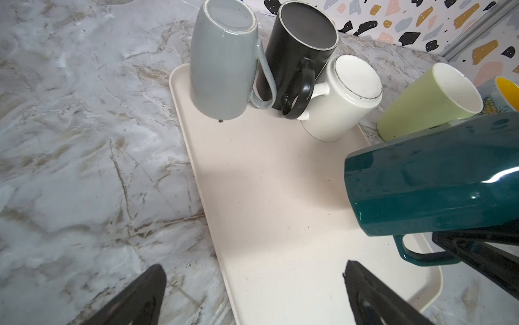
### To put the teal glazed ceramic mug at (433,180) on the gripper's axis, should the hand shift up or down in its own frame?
up

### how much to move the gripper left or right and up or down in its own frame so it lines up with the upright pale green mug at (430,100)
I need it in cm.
right by 23.3; up by 5.5

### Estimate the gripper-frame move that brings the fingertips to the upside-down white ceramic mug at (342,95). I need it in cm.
right by 10.0; up by 6.4; forward by 16.3

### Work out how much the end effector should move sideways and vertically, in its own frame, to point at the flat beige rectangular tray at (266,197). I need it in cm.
right by 1.3; down by 4.1

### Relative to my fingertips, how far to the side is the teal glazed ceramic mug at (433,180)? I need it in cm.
right by 12.6

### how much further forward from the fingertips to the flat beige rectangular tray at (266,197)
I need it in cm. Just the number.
12.2

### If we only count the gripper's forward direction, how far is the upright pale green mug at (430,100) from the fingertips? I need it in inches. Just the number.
7.6

